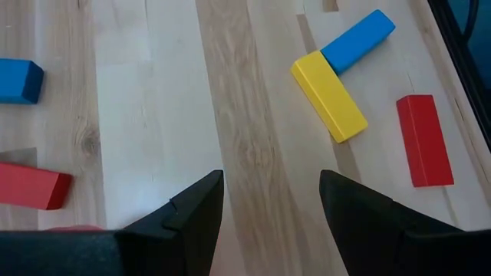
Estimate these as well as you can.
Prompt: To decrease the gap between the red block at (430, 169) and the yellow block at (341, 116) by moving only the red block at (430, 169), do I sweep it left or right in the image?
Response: left

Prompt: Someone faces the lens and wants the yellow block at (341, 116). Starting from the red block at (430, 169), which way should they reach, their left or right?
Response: right

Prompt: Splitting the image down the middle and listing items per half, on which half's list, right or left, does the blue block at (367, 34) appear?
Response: right

